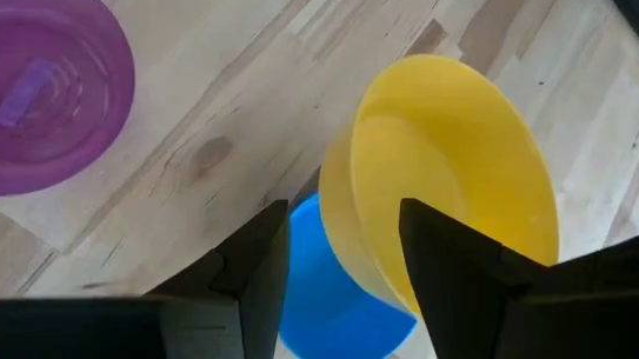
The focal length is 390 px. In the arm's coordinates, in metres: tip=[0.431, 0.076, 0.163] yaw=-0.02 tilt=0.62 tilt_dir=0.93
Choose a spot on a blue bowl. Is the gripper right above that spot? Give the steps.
Blue bowl: at (339, 324)
Spot straight below the gripper: (235, 205)
Error right in the picture ≈ 0.077 m
Error up in the picture ≈ -0.084 m
Picture right, in the arm's axes = (cos(yaw), sin(yaw)) = (cos(-0.02), sin(-0.02)) = (1.000, -0.020)
Picture up, in the arm's axes = (-sin(yaw), cos(yaw)) = (0.020, 1.000)
Move = error right × picture right + error up × picture up = 0.077 × (1.000, -0.020) + (-0.084) × (0.020, 1.000) = (0.075, -0.086) m
Target = tip + move = (0.431, 0.076) + (0.075, -0.086) = (0.506, -0.010) m
Distance to move = √(0.075² + (-0.086)²) = 0.114 m
Lined up (within 0.02 m)? 0.114 ≥ 0.02, so no
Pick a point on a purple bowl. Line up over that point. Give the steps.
Purple bowl: at (33, 65)
Spot straight below the gripper: (235, 205)
Error right in the picture ≈ -0.123 m
Error up in the picture ≈ 0.082 m
Picture right, in the arm's axes = (cos(yaw), sin(yaw)) = (cos(-0.02), sin(-0.02)) = (1.000, -0.020)
Picture up, in the arm's axes = (-sin(yaw), cos(yaw)) = (0.020, 1.000)
Move = error right × picture right + error up × picture up = -0.123 × (1.000, -0.020) + 0.082 × (0.020, 1.000) = (-0.121, 0.084) m
Target = tip + move = (0.431, 0.076) + (-0.121, 0.084) = (0.310, 0.160) m
Distance to move = √((-0.121)² + 0.084²) = 0.147 m
Lined up before moving (within 0.02 m)? 0.147 ≥ 0.02, so no
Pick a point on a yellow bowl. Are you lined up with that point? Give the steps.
Yellow bowl: at (437, 146)
Spot straight below the gripper: (235, 205)
Error right in the picture ≈ 0.090 m
Error up in the picture ≈ 0.034 m
Picture right, in the arm's axes = (cos(yaw), sin(yaw)) = (cos(-0.02), sin(-0.02)) = (1.000, -0.020)
Picture up, in the arm's axes = (-sin(yaw), cos(yaw)) = (0.020, 1.000)
Move = error right × picture right + error up × picture up = 0.090 × (1.000, -0.020) + 0.034 × (0.020, 1.000) = (0.091, 0.032) m
Target = tip + move = (0.431, 0.076) + (0.091, 0.032) = (0.522, 0.108) m
Distance to move = √(0.091² + 0.032²) = 0.096 m
Lined up (within 0.02 m)? 0.096 ≥ 0.02, so no
